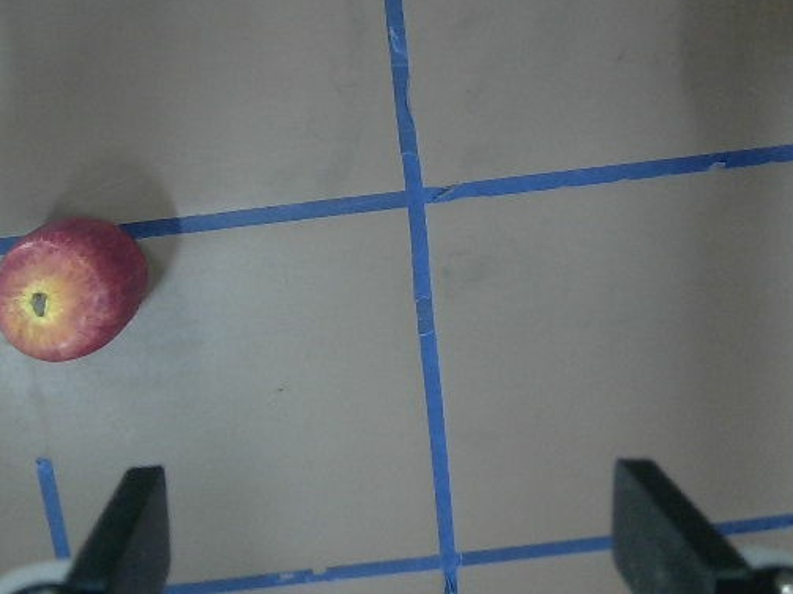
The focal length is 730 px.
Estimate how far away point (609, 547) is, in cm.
47.2
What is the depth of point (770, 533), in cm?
47.2
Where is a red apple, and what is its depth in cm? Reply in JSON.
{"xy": [70, 282], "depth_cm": 36.9}
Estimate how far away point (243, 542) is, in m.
0.470
